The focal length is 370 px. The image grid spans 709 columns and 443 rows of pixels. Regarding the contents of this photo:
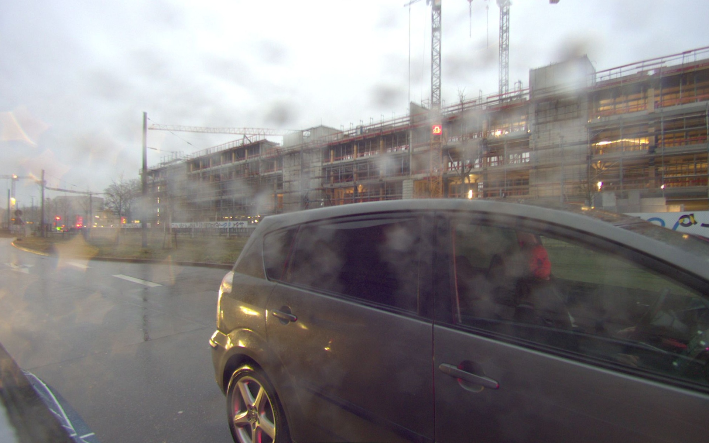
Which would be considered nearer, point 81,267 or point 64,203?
point 81,267

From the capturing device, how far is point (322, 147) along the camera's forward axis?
64834 millimetres

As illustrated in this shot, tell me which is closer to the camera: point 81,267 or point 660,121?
point 81,267

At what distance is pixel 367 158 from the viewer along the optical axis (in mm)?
58541

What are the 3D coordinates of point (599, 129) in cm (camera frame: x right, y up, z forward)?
(2472, 872, 3639)

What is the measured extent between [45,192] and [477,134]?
64833 millimetres

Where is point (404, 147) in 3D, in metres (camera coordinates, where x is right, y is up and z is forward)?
(9.84, 12.62, 65.51)

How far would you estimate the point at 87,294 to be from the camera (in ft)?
26.0

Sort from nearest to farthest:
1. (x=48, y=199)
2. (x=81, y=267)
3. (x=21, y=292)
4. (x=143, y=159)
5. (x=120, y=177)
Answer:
(x=21, y=292), (x=81, y=267), (x=143, y=159), (x=120, y=177), (x=48, y=199)

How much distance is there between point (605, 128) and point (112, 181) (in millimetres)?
45141

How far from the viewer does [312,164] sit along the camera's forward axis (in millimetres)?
67329

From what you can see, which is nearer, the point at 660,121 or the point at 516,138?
the point at 660,121

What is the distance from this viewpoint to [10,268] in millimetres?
13025

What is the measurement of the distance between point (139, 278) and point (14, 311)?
3.90m

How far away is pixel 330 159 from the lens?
222ft

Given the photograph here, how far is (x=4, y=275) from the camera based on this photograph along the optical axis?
37.4 ft

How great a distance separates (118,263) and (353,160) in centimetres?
4846

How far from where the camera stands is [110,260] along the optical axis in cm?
1497

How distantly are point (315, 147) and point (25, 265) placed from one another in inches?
2104

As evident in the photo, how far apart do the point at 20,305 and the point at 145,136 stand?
77.3ft

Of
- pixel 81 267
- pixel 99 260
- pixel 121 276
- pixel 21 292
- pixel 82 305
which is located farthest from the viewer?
pixel 99 260

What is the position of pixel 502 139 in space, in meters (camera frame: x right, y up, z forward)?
(18.61, 9.49, 44.58)

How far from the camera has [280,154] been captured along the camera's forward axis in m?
73.9
